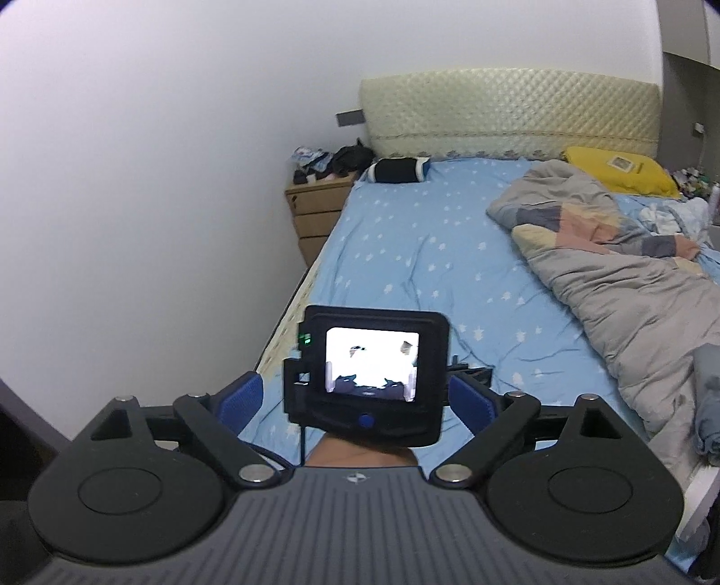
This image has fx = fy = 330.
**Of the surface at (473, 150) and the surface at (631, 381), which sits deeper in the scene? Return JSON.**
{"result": "surface at (473, 150)"}

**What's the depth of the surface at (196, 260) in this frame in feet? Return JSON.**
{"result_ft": 3.9}

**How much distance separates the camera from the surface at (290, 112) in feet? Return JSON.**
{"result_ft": 5.6}

